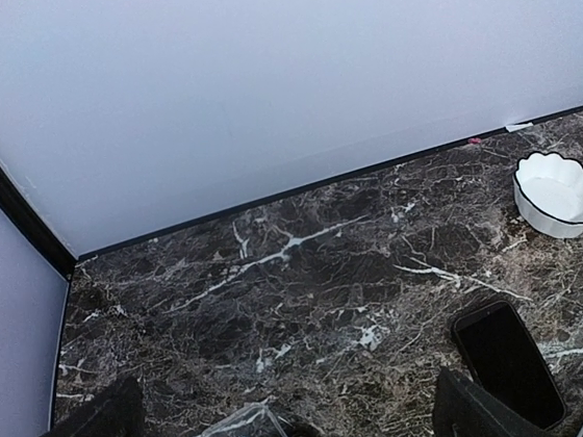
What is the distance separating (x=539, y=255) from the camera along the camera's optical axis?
367mm

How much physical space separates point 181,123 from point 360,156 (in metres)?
0.27

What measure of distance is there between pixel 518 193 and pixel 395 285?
0.20 metres

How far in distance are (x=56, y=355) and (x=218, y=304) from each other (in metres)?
0.29

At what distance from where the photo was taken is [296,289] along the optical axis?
412 millimetres

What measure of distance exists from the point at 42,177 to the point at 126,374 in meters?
0.31

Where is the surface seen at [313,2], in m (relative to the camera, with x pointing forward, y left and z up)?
(0.374, -0.028, 0.258)

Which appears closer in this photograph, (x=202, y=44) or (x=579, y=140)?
(x=202, y=44)

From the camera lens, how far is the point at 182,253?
0.49 meters

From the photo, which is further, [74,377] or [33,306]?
[33,306]

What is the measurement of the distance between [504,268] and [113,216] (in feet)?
1.81

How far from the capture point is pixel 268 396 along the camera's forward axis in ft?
1.08

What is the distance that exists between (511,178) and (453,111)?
0.14 meters

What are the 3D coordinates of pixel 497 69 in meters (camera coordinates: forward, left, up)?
(0.483, -0.338, 0.241)

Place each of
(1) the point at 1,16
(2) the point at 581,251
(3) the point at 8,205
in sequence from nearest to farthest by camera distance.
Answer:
(1) the point at 1,16 → (2) the point at 581,251 → (3) the point at 8,205

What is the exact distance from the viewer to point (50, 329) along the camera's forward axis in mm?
447

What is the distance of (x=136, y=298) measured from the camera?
44.3cm

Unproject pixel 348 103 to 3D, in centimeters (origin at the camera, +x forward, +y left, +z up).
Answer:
(47.7, -8.0, 16.0)

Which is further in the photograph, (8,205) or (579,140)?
(579,140)

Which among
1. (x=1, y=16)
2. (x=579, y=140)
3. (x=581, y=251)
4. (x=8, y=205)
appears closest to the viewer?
(x=1, y=16)

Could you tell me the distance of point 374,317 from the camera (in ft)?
1.21

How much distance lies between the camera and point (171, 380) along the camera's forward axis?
13.95 inches

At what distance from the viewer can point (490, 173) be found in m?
0.48
